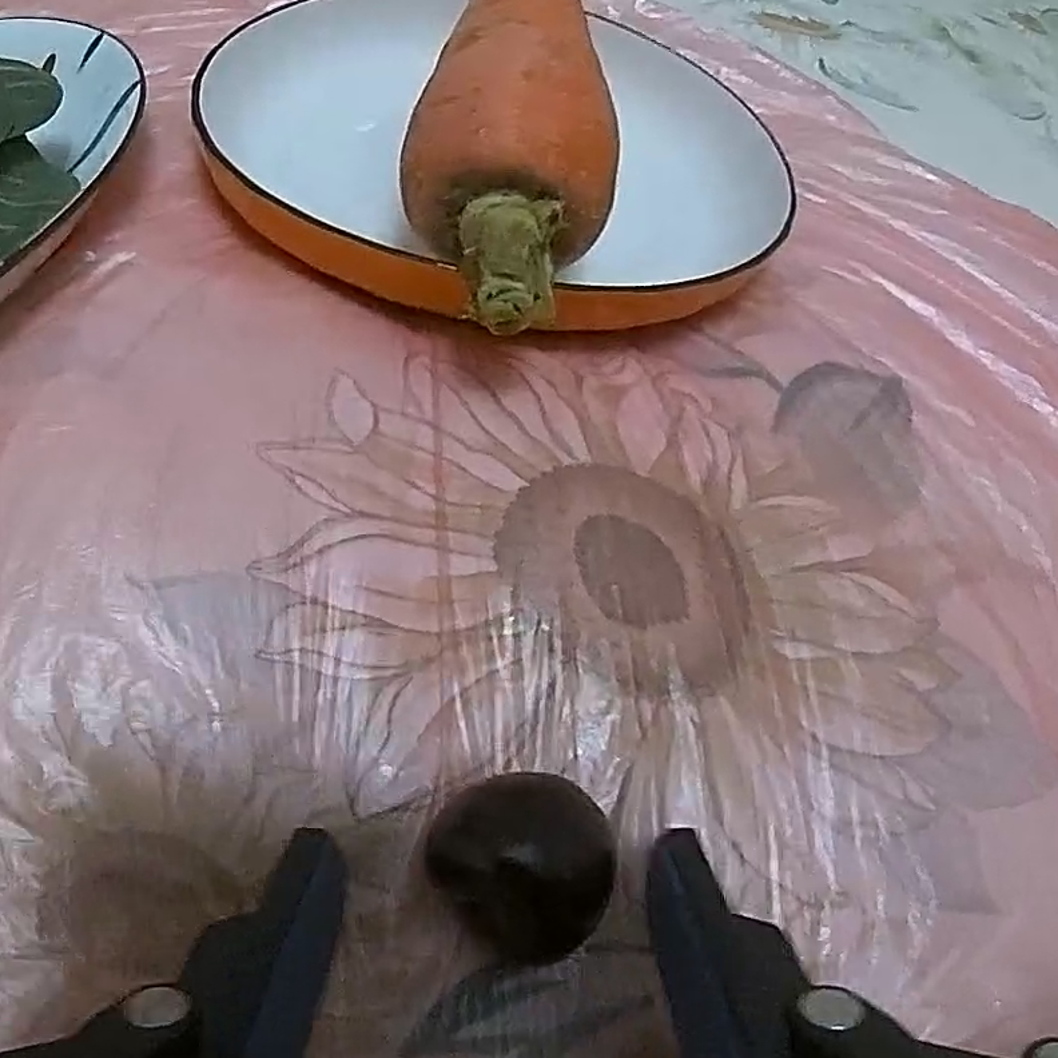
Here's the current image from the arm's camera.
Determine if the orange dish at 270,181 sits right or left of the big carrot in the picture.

Left.

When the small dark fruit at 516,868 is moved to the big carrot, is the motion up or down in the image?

Up.

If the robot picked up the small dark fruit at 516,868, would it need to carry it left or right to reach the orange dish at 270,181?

Left.

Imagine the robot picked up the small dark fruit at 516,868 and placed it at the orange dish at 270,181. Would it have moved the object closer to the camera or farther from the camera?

Farther.

